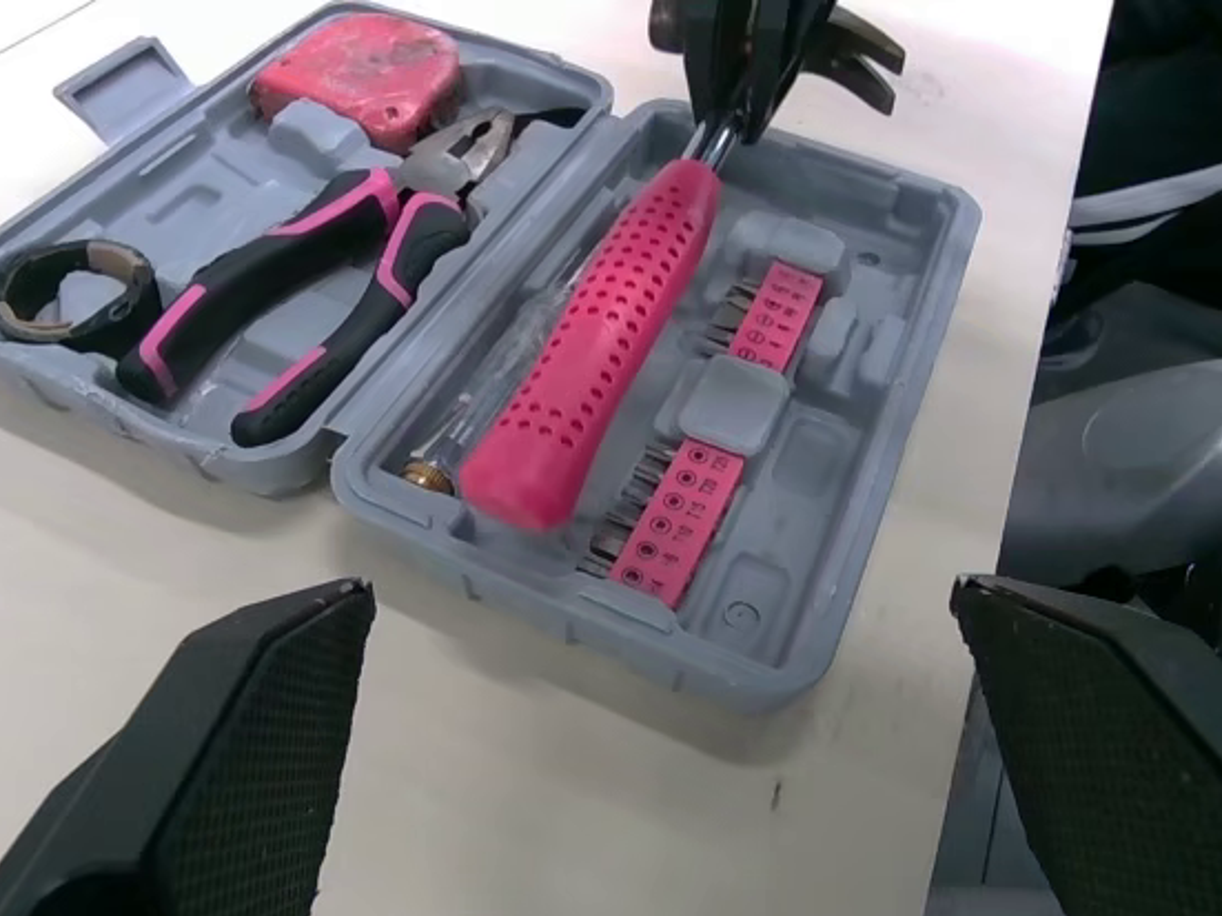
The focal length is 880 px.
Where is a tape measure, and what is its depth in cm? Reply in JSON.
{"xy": [358, 63], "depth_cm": 29.8}
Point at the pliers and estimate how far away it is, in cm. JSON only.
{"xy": [258, 282], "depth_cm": 24.4}
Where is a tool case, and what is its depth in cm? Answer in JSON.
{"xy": [866, 509], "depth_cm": 20.3}
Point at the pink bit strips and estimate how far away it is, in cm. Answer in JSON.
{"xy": [699, 477], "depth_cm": 21.1}
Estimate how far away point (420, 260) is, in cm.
24.9
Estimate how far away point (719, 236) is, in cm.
26.7
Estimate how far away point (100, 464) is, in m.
0.217
